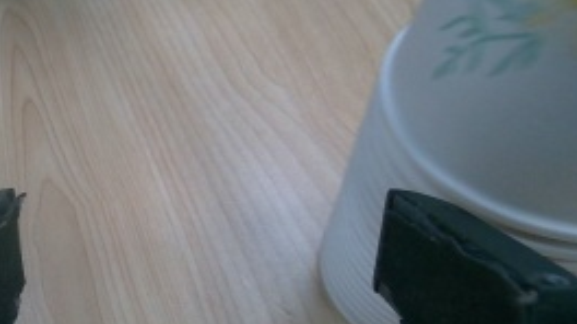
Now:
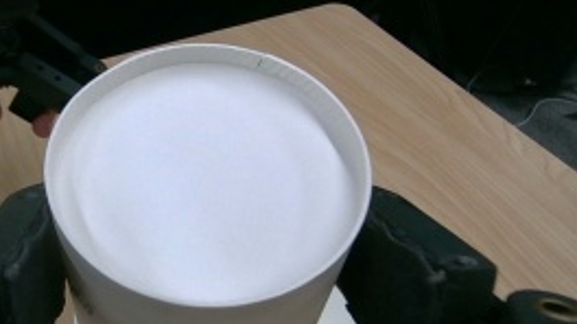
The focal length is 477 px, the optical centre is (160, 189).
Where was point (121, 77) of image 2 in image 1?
moved
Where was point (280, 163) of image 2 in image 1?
out of view
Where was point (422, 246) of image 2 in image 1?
on the gripper
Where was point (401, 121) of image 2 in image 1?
out of view
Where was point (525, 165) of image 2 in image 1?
out of view
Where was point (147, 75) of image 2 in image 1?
out of view
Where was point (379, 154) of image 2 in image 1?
out of view
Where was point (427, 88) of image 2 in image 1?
out of view
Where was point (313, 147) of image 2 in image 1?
out of view
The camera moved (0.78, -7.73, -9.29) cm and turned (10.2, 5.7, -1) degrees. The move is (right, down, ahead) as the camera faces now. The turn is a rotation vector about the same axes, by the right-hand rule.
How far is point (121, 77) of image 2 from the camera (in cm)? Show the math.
Match in image 1: it moved, so can't triangulate
Depth ≈ 9.4 cm
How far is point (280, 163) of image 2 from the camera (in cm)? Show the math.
Match in image 1: out of view, so can't triangulate
Depth ≈ 8.5 cm
